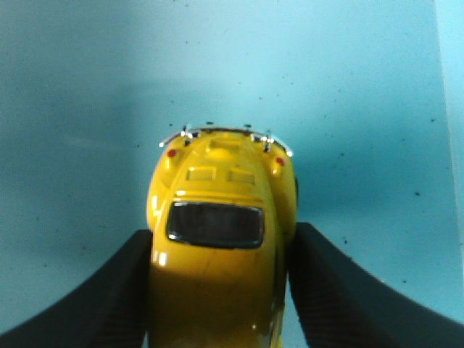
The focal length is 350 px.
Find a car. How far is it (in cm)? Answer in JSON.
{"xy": [221, 199], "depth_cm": 9.5}
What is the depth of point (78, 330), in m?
0.07
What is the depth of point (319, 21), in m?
0.15
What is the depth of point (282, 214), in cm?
10.7
